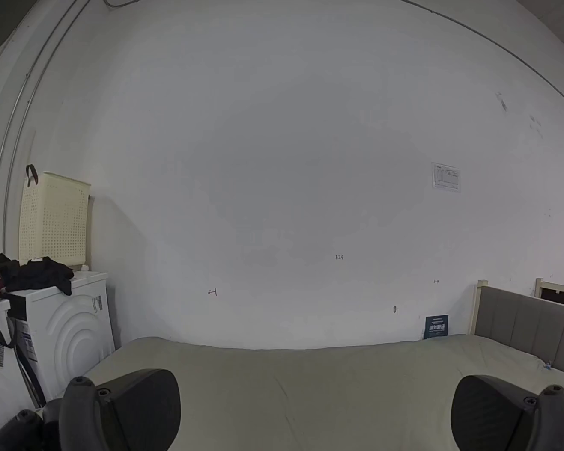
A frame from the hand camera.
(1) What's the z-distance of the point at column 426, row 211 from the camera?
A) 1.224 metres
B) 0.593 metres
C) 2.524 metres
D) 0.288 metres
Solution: A
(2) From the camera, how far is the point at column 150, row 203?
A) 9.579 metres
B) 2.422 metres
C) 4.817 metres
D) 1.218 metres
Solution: D
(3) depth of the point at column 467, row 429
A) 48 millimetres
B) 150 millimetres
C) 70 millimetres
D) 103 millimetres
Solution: A
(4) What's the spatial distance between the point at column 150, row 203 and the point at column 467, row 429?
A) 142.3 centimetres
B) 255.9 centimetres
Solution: A
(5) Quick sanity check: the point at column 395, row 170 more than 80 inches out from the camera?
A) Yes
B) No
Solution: B
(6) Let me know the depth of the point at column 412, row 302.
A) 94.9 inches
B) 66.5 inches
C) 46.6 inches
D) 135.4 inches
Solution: C
